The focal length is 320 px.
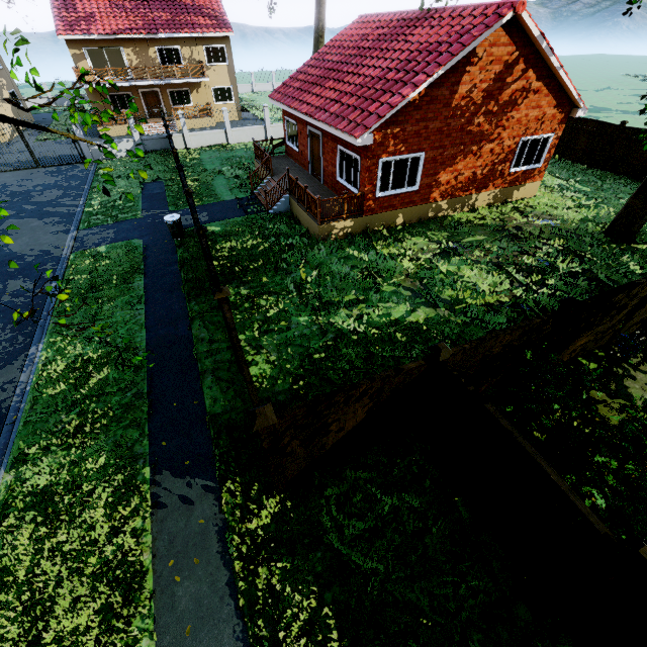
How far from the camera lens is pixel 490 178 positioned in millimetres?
14633

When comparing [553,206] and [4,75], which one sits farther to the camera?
[4,75]

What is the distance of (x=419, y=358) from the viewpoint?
8.24 metres

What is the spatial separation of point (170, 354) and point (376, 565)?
6903mm

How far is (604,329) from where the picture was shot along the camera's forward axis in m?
7.74

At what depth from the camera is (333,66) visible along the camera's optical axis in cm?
1523

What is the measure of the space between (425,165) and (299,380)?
1021 centimetres

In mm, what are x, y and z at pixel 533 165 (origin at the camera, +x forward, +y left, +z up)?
(15180, -9843, 7424)

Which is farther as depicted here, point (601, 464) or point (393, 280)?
point (393, 280)

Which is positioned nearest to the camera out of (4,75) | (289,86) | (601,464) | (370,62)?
(601,464)

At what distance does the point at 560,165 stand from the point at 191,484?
25.7 m

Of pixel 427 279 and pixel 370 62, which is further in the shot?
pixel 370 62

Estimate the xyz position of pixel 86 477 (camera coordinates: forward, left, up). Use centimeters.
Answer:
(642, 471, -306)

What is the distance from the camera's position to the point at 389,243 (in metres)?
12.9

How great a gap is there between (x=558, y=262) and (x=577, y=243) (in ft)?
5.69

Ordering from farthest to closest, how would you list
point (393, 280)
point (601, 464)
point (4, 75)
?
point (4, 75) > point (393, 280) > point (601, 464)

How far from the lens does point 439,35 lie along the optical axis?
37.8ft

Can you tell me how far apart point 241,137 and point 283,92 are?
33.2ft

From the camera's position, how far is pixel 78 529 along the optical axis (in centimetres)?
566

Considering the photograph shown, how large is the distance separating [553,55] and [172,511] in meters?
18.3

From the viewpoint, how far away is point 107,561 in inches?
210

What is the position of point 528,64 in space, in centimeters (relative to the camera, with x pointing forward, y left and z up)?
(1195, -756, 957)

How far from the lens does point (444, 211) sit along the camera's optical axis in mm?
14742
